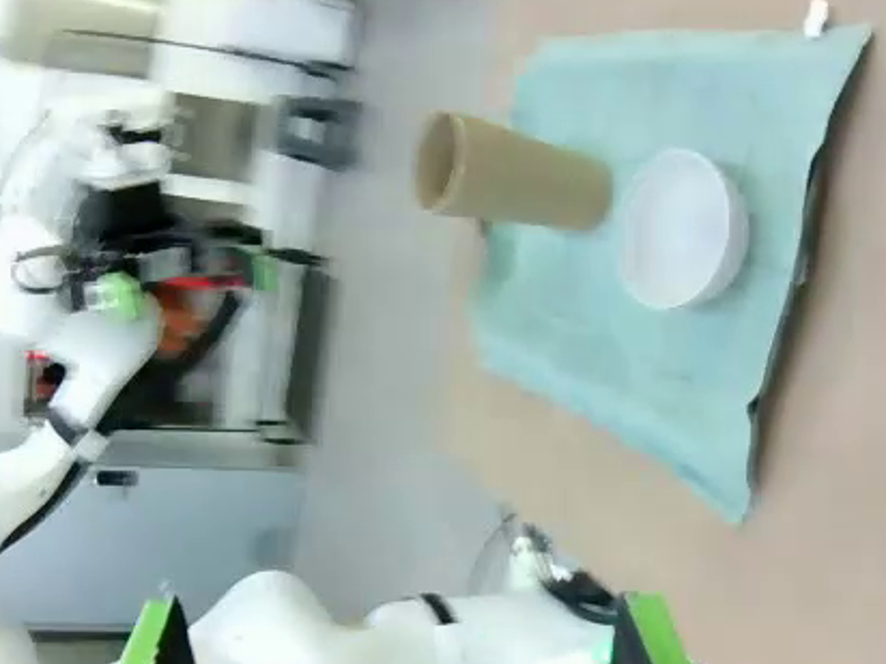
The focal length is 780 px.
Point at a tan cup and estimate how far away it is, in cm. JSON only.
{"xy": [482, 170], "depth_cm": 58.7}
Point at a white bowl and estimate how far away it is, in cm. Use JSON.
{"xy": [684, 239], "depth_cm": 53.0}
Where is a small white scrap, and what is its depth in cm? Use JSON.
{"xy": [818, 13], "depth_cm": 42.3}
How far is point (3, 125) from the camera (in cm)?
329.8
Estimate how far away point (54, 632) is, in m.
4.021
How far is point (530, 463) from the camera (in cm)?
76.2
